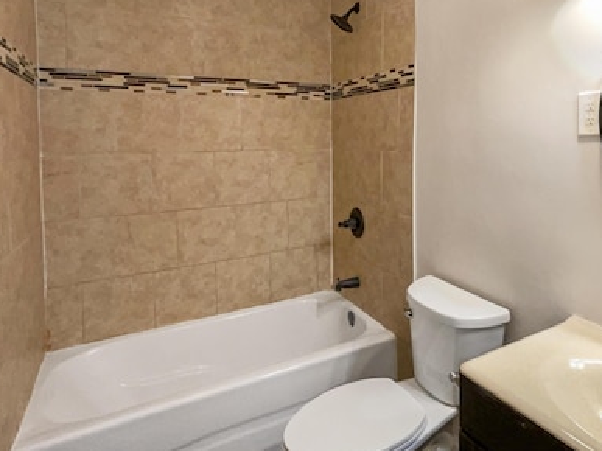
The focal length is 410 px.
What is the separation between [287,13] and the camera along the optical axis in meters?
2.29

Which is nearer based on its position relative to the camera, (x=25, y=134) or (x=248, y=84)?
(x=25, y=134)

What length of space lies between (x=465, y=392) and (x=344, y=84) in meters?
1.79

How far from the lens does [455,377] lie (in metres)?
1.40

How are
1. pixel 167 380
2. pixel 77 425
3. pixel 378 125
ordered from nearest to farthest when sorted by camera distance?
pixel 77 425, pixel 378 125, pixel 167 380

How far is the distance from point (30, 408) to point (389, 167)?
1.72 metres

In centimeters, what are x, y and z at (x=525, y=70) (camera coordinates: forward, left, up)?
(119, -73, 50)

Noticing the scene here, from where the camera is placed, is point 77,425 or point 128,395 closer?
point 77,425

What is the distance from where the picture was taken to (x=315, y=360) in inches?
75.6

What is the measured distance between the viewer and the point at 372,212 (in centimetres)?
214

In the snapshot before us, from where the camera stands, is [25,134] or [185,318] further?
[185,318]

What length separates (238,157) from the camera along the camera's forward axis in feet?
7.73

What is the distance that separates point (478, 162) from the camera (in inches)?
55.9

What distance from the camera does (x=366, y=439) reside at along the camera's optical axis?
1.31 m

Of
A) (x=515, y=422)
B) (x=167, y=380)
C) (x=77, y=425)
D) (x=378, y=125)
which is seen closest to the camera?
(x=515, y=422)

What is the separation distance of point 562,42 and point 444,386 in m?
1.21

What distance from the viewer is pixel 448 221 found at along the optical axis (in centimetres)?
161

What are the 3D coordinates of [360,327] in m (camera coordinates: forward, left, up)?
(2.28, -0.34, -0.55)

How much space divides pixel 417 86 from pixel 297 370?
4.42 feet

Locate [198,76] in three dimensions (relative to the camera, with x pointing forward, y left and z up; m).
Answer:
(2.21, 0.51, 0.78)

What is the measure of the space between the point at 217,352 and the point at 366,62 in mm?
1765

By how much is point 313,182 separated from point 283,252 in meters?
0.46

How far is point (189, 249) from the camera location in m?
2.36
